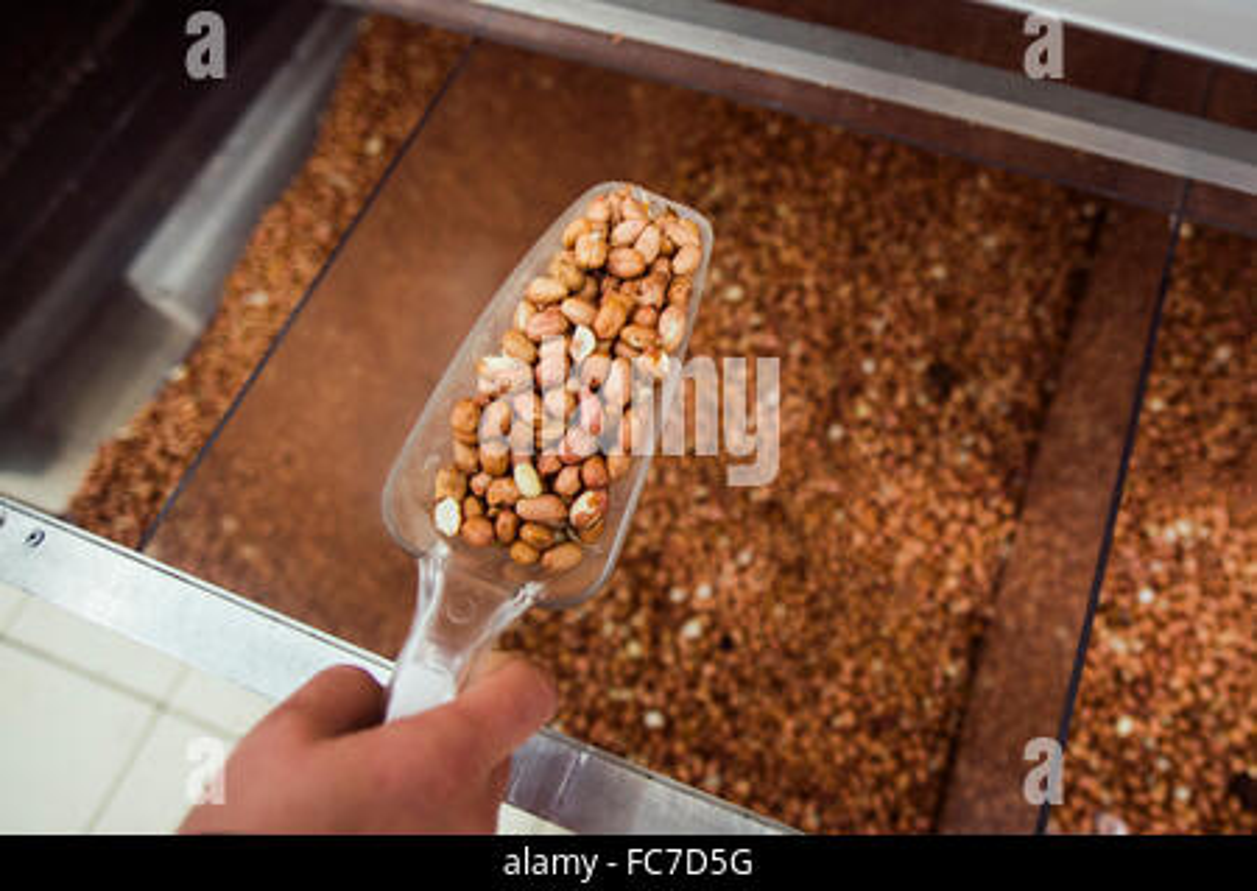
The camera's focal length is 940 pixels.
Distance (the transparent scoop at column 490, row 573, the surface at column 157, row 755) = 38.7 cm
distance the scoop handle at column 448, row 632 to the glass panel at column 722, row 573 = 27.9 cm
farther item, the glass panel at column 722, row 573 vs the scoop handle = the glass panel
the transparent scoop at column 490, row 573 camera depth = 35.3 cm
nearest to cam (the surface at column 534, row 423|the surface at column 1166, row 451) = the surface at column 534, row 423
